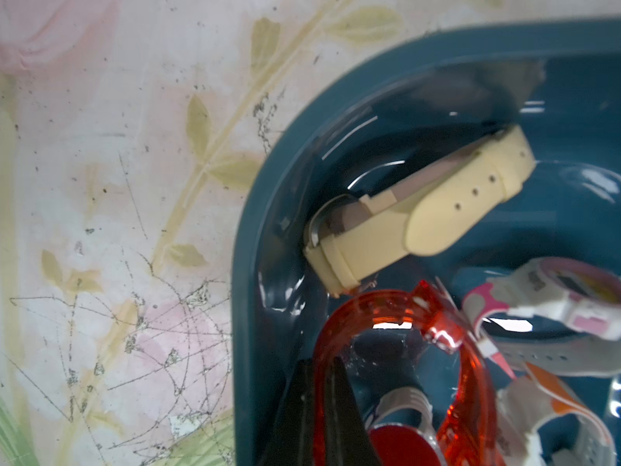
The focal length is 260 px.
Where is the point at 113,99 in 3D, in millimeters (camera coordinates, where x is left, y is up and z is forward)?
(93, 59, 125)

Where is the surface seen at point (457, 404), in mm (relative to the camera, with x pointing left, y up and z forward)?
(-56, -61, 99)

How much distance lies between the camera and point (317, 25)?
10.6 centimetres

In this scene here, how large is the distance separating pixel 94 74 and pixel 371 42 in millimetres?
128

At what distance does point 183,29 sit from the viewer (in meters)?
0.114

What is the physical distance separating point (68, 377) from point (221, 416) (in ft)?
0.312

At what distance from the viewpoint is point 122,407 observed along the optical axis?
15.9 cm

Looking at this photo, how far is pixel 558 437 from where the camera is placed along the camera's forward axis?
11.4 cm

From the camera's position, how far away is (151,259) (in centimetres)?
13.8

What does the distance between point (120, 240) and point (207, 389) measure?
0.088m

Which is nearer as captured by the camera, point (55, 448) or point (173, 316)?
point (173, 316)

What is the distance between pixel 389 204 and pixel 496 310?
56 millimetres

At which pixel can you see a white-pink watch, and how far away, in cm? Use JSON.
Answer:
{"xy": [580, 298], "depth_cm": 8.3}

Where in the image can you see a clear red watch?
[477, 396]

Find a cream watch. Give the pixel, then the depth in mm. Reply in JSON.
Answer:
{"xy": [415, 210], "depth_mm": 73}

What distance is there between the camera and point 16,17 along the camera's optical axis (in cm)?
12.4

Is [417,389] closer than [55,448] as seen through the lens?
Yes

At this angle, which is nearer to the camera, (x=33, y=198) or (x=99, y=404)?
(x=33, y=198)

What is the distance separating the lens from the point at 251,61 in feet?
0.370

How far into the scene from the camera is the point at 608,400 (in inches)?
4.37
